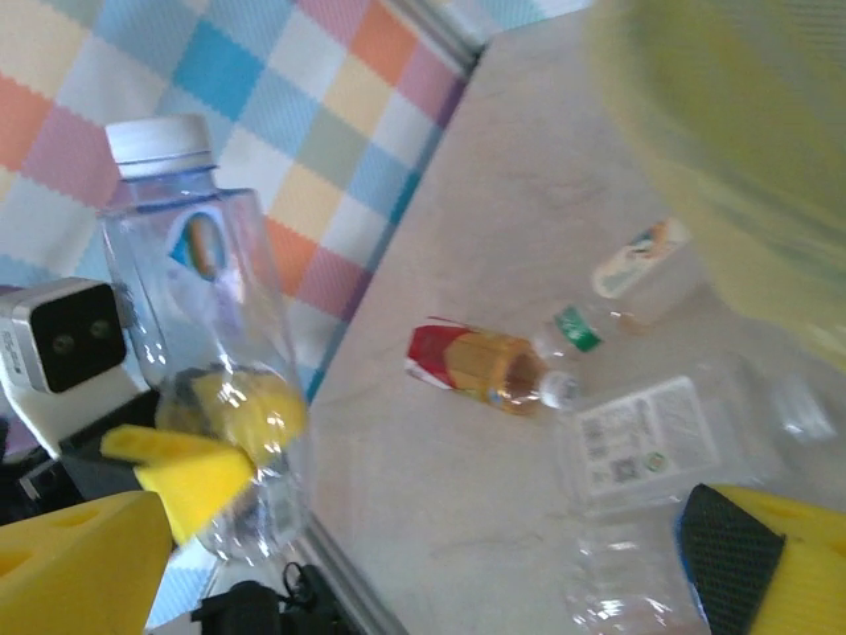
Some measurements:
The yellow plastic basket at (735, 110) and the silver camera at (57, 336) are 280 millimetres apart.
